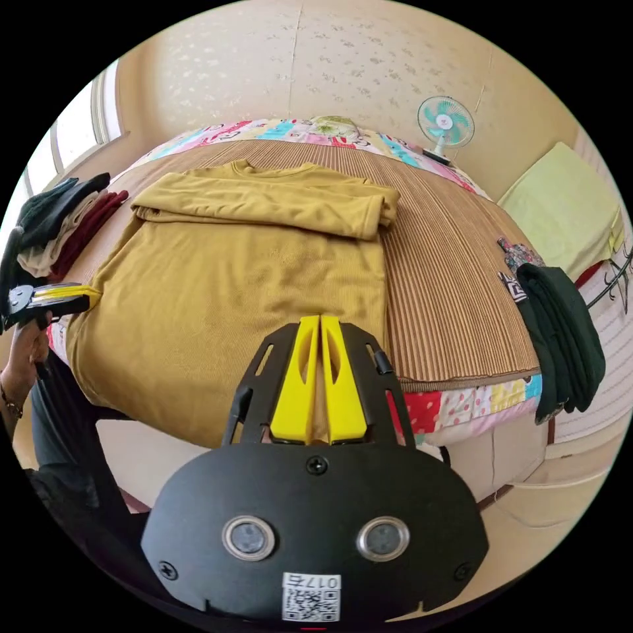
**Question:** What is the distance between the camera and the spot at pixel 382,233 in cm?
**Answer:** 31.4

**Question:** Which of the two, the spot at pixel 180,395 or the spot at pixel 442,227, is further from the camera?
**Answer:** spot at pixel 442,227

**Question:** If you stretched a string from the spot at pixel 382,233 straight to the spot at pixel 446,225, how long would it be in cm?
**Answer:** 24.8

